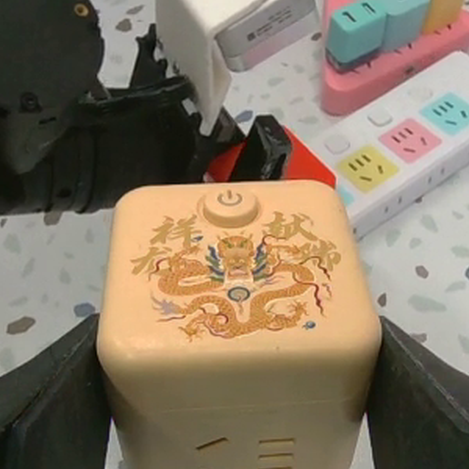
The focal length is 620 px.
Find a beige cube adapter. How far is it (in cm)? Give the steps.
Location: (239, 344)
Endpoints: (97, 345), (378, 331)
Apparent size = √((378 - 97)² + (345 - 331)²) = 281 px
Physical size ≈ 5.4 cm
Distance from the camera = focal length × physical size / apparent size = 620 × 5.4 / 281 = 11.9 cm
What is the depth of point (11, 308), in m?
0.435
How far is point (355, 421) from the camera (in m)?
0.133
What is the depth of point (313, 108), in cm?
51.9
